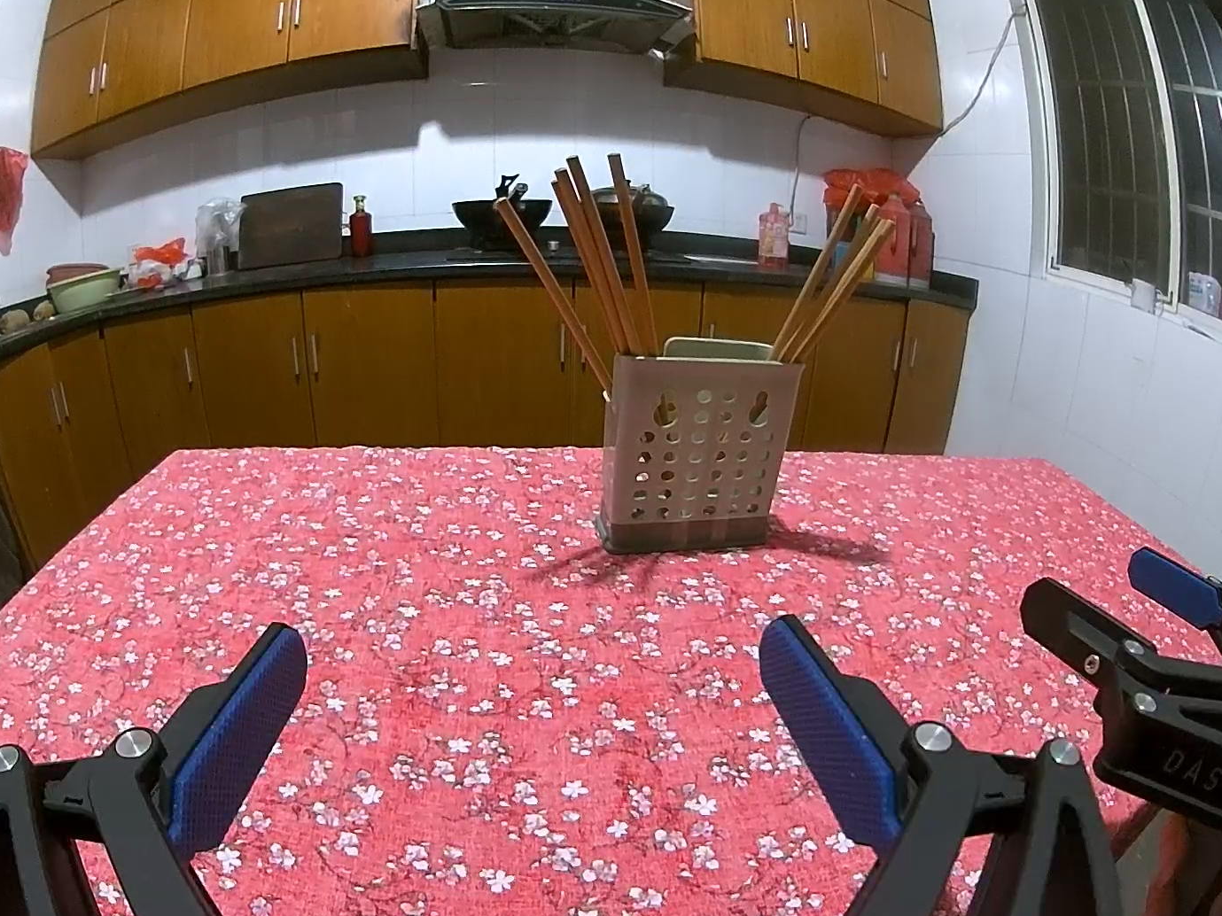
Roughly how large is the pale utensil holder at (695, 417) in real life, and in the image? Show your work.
Physical size ≈ 15.6 cm
Opposite edges: (690, 549), (707, 339)
Size in pixels = √((707 - 690)² + (549 - 339)²) = 211 px
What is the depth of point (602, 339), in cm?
149.6
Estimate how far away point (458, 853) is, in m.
0.18
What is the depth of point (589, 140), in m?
1.75
